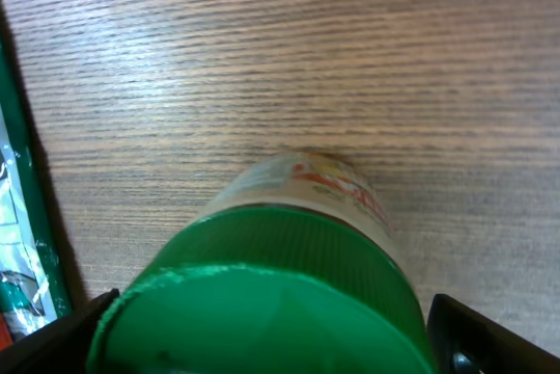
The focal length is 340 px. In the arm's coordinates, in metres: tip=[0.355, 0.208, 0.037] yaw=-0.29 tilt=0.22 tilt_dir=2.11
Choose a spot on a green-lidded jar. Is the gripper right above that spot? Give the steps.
Green-lidded jar: at (273, 292)
Going straight down, the gripper lands at: (294, 239)
Offset right in the picture ≈ 0.006 m (measured in the arm's xy plane; from this camera angle, the point appears left of the landing spot)
Offset up in the picture ≈ 0.030 m (measured in the arm's xy plane; from this camera angle, the point appears below the landing spot)
Picture right, in the arm's axes = (cos(yaw), sin(yaw)) = (cos(-0.29), sin(-0.29)) = (0.958, -0.286)
Picture up, in the arm's axes = (-sin(yaw), cos(yaw)) = (0.286, 0.958)
Move = offset right · picture right + offset up · picture up = 0.006 · (0.958, -0.286) + 0.030 · (0.286, 0.958) = (0.014, 0.027) m
Goal = tip + move = (0.355, 0.208) + (0.014, 0.027) = (0.369, 0.235) m
Length of the move = √(0.014² + 0.027²) = 0.030 m
Lined up (within 0.02 m)? 0.030 ≥ 0.02, so no
